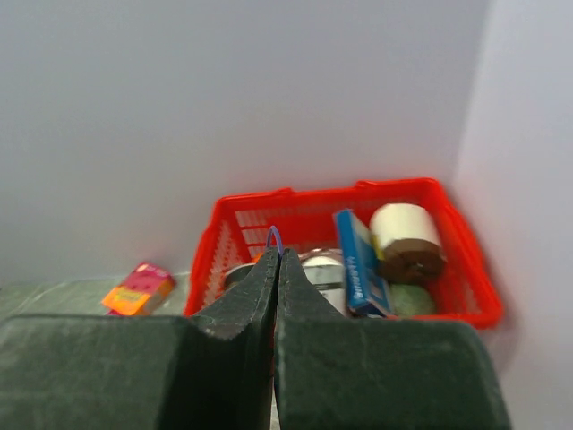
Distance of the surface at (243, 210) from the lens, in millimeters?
735 millimeters
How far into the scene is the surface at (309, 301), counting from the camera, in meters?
0.089 meters
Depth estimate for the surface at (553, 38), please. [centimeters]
36.8 centimeters
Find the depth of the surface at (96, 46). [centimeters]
54.3 centimeters
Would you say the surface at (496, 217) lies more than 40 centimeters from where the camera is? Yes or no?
yes
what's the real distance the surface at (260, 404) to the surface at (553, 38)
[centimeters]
46.5 centimeters
